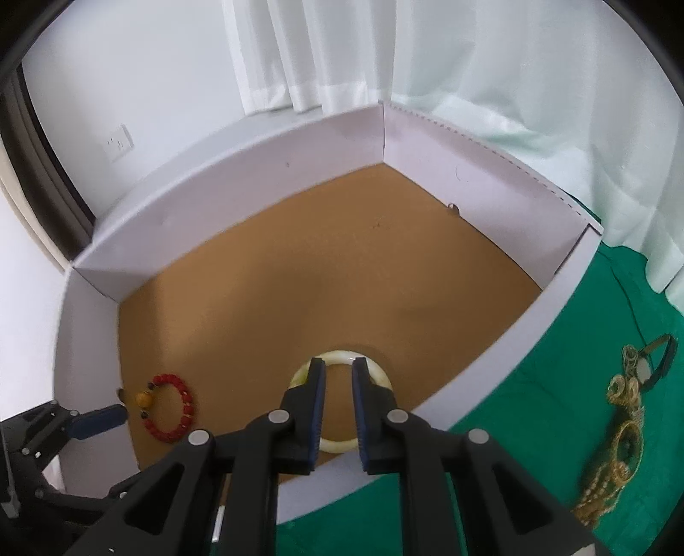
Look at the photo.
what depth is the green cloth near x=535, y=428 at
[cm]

13.5

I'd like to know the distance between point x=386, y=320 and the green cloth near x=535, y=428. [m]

0.152

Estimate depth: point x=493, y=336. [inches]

7.1

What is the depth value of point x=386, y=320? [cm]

20.4

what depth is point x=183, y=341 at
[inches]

8.8

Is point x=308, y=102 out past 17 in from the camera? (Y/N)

Y

